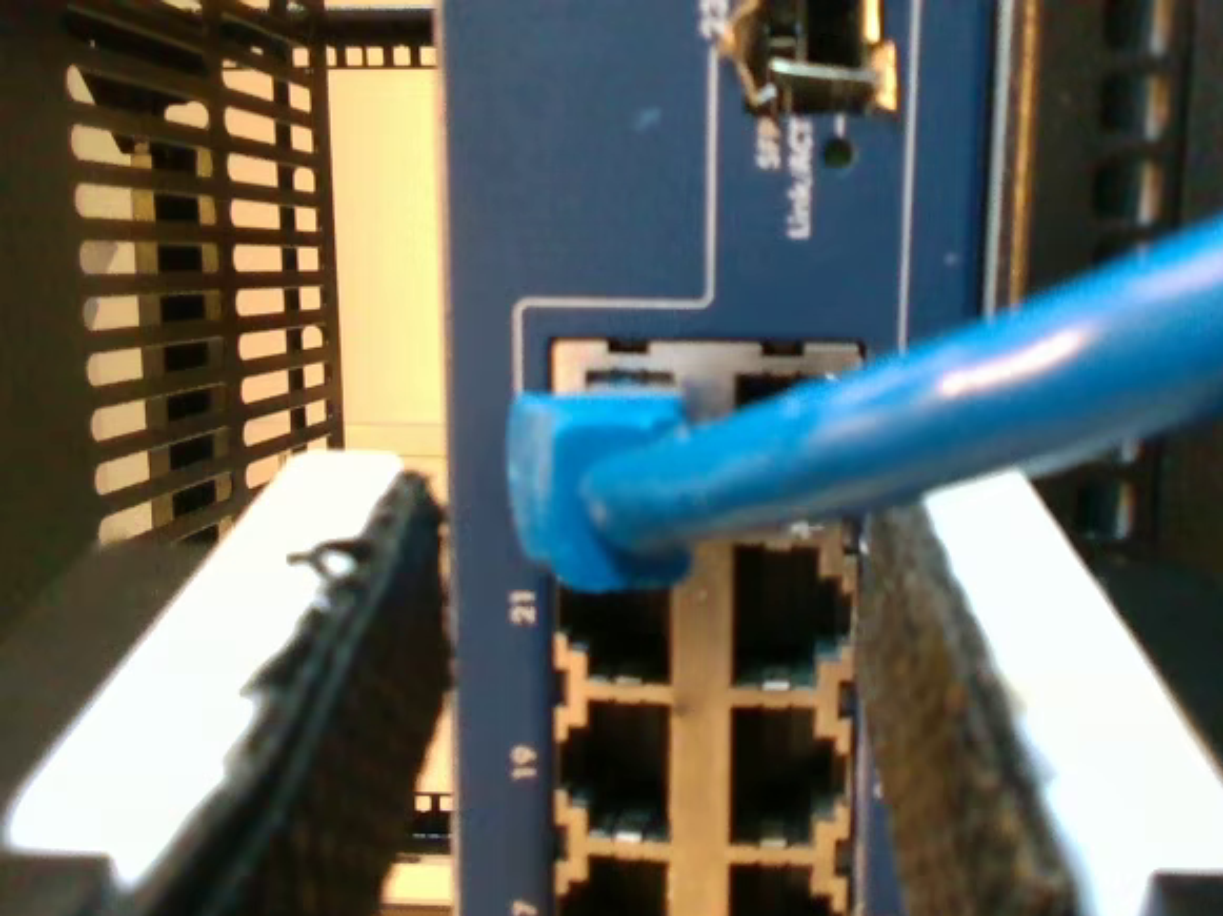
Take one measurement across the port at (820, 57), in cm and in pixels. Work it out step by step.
Physical span ≈ 1.3 cm
Edge pixels: (729, 57), (895, 57)
Apparent span = 895 − 729 = 166 px
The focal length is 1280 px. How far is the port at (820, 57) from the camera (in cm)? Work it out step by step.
Depth = focal length × physical span / apparent span = 1280 × 1.3 / 166 = 10.0 cm
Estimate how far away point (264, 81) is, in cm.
44.2
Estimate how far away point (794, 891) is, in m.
0.117
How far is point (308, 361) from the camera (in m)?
0.485
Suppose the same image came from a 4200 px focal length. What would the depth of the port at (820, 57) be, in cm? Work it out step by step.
Depth = focal length × physical span / apparent span = 4200 × 1.3 / 166 = 32.9 cm
